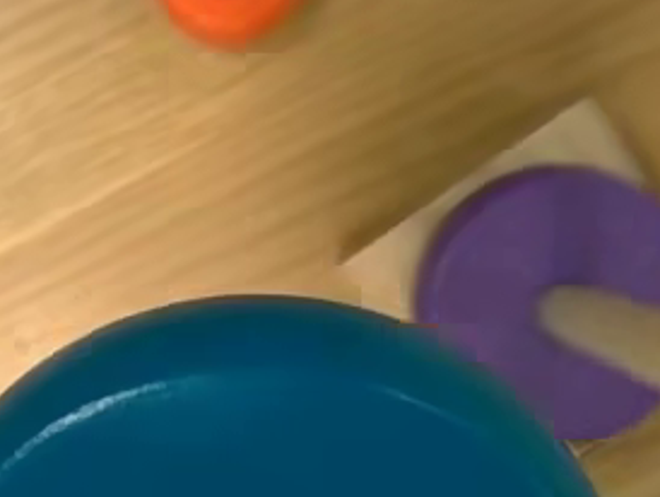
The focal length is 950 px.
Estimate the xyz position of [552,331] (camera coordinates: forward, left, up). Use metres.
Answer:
(0.248, -0.057, -0.022)

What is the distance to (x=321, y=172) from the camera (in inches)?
11.25

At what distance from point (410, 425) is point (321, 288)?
21.5 centimetres

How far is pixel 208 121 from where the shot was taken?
0.925 ft

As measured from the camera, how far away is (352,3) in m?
0.283

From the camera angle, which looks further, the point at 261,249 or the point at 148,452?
the point at 261,249

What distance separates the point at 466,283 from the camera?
25.5 centimetres

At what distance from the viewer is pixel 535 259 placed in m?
0.255

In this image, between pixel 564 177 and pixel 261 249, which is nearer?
pixel 564 177

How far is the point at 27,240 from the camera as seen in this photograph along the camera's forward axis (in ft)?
0.917

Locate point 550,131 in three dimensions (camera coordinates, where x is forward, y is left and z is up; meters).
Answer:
(0.283, -0.064, 0.034)

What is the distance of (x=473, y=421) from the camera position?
74 millimetres

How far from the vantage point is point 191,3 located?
261 millimetres

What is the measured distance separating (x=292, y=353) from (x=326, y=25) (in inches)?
8.73

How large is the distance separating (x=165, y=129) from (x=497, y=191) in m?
0.098

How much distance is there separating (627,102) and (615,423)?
9.7 centimetres

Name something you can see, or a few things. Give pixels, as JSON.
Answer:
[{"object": "dark blue ring", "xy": [270, 421]}]

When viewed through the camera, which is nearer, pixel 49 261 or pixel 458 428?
pixel 458 428
